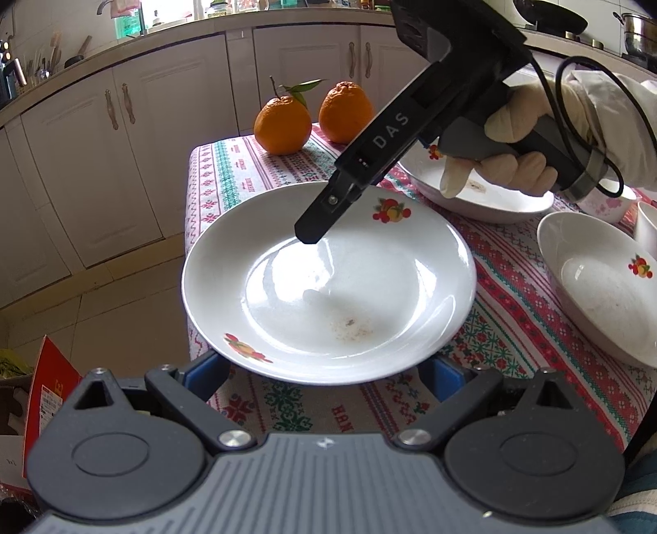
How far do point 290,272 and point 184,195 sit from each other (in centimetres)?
96.5

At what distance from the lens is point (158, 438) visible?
5.5cm

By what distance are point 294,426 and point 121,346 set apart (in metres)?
0.98

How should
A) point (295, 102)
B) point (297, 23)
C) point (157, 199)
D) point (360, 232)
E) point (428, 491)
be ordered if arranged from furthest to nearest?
point (157, 199) → point (297, 23) → point (295, 102) → point (360, 232) → point (428, 491)

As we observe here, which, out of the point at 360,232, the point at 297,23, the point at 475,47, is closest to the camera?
the point at 475,47

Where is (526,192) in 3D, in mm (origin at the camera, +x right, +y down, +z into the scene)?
(139, -57, 173)

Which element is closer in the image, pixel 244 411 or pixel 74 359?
pixel 244 411

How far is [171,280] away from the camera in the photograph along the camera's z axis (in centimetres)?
103.4

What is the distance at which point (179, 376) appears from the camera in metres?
0.09

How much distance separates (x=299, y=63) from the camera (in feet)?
2.78

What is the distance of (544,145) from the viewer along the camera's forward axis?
5.87 inches

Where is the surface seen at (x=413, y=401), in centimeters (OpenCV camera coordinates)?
(4.5, 6.4, 14.3)

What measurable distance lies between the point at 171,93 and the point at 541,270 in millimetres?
1021

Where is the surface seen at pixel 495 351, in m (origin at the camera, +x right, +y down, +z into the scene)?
(0.103, 0.046, 0.160)

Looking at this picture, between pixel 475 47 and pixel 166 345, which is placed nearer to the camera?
pixel 475 47

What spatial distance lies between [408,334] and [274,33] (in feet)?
3.33

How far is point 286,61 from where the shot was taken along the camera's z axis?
0.83 metres

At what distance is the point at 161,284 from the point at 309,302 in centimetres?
103.3

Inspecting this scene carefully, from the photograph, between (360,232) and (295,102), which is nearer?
(360,232)

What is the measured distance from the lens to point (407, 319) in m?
0.17

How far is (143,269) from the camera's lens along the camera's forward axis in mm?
1080

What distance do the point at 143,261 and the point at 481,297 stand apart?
1195 millimetres

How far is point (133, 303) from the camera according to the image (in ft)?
3.17
